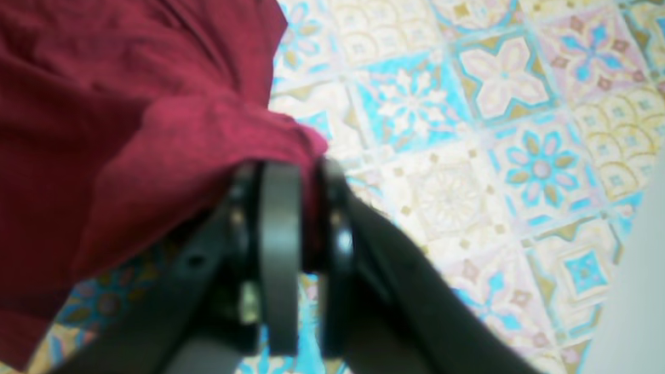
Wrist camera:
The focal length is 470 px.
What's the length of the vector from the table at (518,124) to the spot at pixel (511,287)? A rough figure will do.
About 141 millimeters

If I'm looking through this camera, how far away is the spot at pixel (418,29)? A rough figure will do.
About 430 millimeters

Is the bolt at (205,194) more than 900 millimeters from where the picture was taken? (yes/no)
I don't see any bolt in this image.

